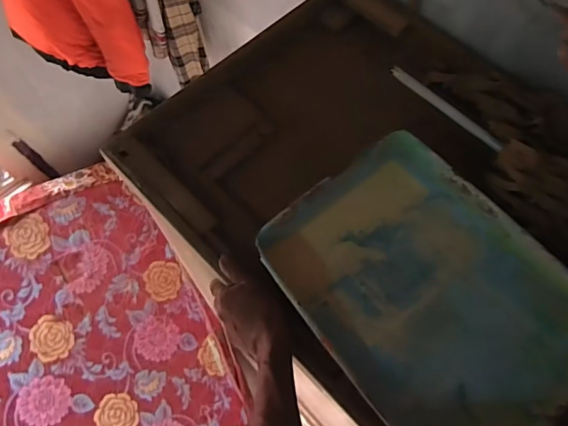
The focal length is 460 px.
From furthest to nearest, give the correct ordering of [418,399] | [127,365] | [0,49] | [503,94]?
[127,365], [0,49], [503,94], [418,399]

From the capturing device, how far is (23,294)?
2.07m

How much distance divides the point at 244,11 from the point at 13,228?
1463 millimetres

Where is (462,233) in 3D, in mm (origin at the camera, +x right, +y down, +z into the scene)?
(236, 24, 607)

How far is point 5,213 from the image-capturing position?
201.8cm

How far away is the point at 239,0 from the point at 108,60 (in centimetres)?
46.2

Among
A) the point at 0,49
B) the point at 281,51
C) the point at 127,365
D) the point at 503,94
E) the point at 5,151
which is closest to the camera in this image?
the point at 503,94

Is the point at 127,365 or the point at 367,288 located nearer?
the point at 367,288

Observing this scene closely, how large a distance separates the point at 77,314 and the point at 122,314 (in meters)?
0.20

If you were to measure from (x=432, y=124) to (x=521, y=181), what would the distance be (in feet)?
0.58

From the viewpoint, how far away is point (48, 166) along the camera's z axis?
216.8 centimetres

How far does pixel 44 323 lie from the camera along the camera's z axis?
2100 mm

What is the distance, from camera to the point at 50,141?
2.10 meters

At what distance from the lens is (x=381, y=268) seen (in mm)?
612

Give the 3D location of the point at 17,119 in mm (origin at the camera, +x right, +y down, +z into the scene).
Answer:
(-1130, -408, 1924)

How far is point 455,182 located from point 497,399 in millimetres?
252

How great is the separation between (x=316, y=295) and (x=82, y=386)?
195.4cm

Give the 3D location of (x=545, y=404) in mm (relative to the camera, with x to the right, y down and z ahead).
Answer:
(270, 192, 498)

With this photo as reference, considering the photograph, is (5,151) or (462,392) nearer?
(462,392)

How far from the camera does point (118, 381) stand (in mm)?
2217

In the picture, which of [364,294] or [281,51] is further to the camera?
[281,51]

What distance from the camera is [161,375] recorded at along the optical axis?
2.26m

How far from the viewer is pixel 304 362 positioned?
55.8cm
